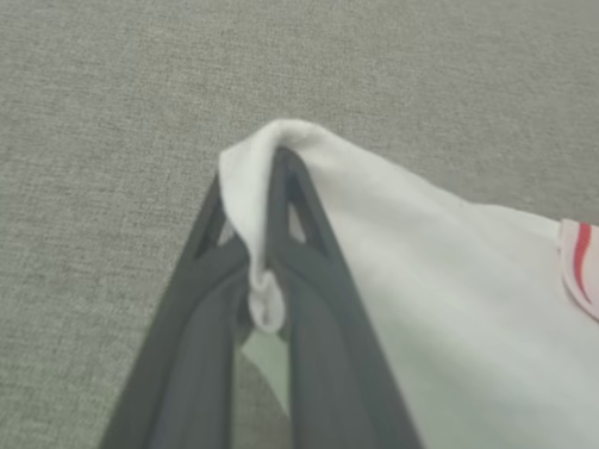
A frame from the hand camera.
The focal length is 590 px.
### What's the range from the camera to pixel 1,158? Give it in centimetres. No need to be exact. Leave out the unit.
19

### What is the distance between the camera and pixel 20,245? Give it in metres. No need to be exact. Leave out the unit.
0.17

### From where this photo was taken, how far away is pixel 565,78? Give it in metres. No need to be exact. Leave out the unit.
0.28

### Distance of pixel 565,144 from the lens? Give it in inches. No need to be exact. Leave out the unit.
10

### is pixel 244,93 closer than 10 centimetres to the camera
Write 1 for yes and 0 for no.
0

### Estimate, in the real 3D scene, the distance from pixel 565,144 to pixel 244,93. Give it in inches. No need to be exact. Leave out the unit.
5

